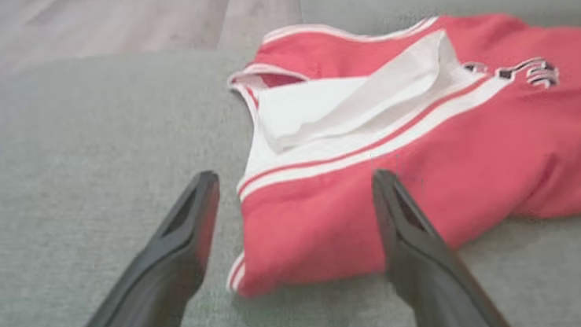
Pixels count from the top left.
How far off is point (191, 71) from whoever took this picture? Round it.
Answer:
28 cm
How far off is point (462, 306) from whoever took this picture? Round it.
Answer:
6 cm
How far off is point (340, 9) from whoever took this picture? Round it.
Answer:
54 cm
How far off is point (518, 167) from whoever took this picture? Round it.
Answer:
14 cm
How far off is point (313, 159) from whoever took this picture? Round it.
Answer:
17 cm
